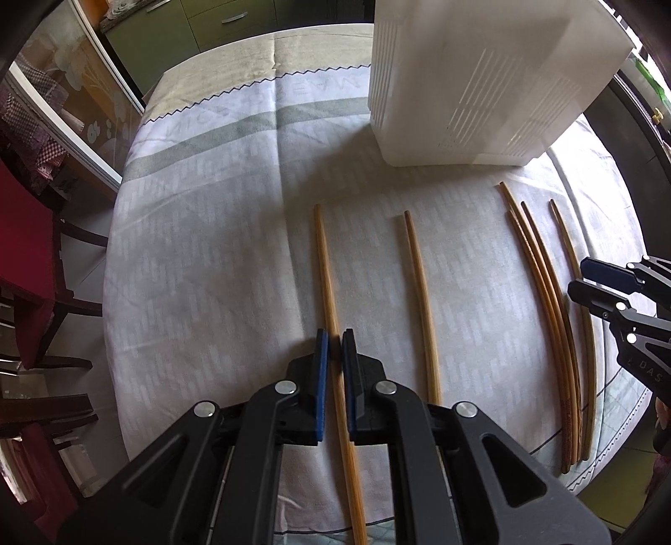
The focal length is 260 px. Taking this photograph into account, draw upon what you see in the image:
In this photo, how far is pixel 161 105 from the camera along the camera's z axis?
0.179m

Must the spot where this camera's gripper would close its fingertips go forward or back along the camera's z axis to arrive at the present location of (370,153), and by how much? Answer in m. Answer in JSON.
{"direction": "forward", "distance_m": 0.025}

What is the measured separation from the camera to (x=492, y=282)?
0.445ft

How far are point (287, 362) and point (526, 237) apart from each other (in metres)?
0.173

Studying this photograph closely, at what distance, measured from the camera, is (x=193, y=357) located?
0.418 ft

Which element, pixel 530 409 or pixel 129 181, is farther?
pixel 129 181

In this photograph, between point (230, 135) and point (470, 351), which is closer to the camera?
point (470, 351)

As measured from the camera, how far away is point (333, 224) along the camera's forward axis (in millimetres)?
144

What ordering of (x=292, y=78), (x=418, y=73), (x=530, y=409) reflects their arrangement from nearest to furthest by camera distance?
(x=418, y=73) < (x=530, y=409) < (x=292, y=78)

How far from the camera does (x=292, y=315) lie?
0.436 ft

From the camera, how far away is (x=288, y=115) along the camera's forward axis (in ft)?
0.543

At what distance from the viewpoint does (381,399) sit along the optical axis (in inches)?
2.96

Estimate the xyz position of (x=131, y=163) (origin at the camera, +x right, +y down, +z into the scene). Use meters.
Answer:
(-0.179, -0.099, 0.160)

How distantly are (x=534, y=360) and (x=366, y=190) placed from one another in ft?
0.513

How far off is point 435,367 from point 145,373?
0.572 feet

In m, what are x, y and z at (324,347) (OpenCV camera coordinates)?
(-0.004, 0.030, 0.106)

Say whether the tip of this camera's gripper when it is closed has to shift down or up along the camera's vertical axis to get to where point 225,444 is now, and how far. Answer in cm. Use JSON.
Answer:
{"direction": "down", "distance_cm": 1.7}

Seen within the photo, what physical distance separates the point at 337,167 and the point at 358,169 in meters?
0.014

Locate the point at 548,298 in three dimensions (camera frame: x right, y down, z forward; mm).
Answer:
(144, 16, 128)

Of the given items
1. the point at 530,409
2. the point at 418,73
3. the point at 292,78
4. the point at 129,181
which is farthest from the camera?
the point at 292,78

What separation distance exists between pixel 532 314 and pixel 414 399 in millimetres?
120

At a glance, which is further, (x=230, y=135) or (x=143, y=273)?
(x=230, y=135)

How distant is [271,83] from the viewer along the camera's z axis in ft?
0.582

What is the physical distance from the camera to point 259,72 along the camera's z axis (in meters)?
0.183

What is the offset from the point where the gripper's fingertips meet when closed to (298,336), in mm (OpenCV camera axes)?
(-18, -3, 0)

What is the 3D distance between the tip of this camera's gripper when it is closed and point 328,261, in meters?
0.043

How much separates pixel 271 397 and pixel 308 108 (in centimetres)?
19.0
